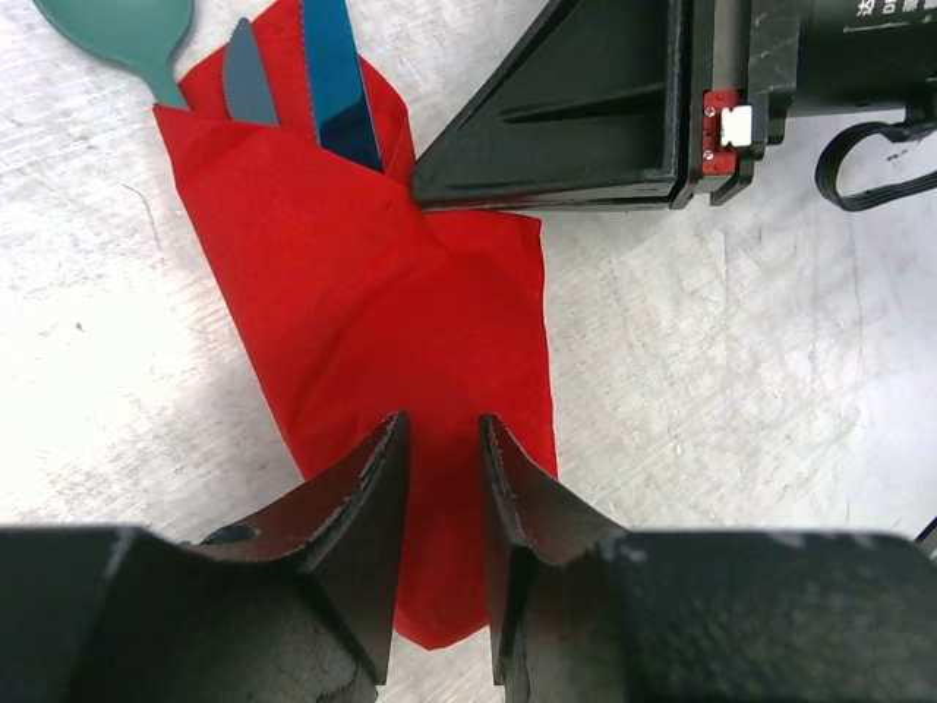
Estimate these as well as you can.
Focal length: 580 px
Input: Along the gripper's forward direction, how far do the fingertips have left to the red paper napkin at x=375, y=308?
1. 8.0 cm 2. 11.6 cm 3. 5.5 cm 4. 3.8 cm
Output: 4
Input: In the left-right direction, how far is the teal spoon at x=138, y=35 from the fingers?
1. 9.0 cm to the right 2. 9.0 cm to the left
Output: 2
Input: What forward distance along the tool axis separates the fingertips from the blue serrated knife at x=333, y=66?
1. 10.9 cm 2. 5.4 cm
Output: 1
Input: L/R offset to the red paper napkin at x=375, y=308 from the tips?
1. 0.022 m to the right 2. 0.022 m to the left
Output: 2
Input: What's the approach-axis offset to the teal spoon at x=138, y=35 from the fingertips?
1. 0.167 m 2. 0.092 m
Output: 2
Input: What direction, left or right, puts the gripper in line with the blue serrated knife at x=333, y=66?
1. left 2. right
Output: 1
